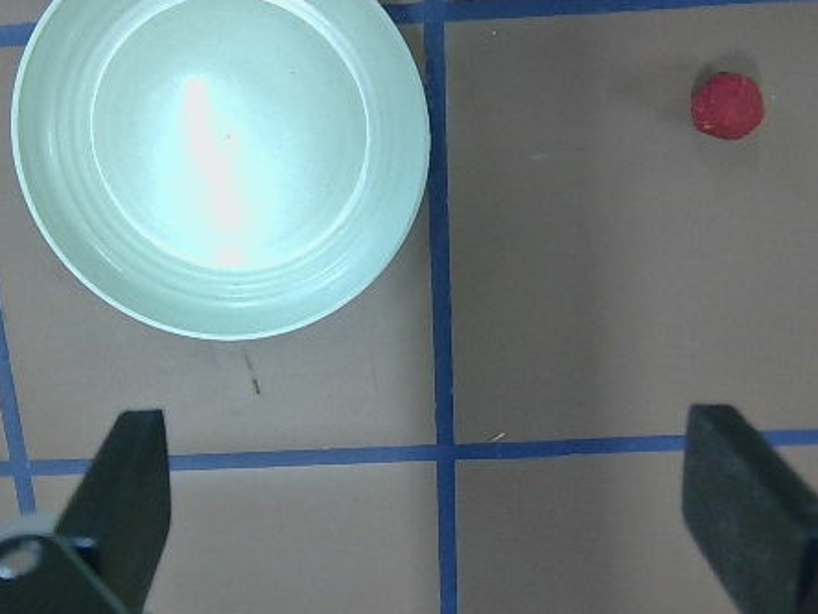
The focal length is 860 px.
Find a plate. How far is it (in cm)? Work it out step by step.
Position in the image: (223, 129)
Edges: (11, 132), (428, 132)
Size in pixels = 428 - 11 = 417 px
True size ≈ 19.4 cm
Distance from the camera = focal length · true size / size in pixels = 860 · 19.4 / 417 = 40.0 cm
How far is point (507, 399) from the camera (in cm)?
46.4
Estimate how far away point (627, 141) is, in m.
0.425
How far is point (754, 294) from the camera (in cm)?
44.5
